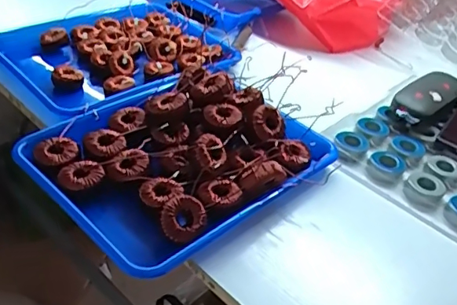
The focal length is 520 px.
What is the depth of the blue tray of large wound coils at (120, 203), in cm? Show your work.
Edges: (103, 252), (301, 122)
True span: about 28.2 cm
Apparent span = sqrt((301 - 103)^2 + (252 - 122)^2) = 237 px
Depth = focal length * true span / apparent span = 520 * 28.2 / 237 = 61.9 cm
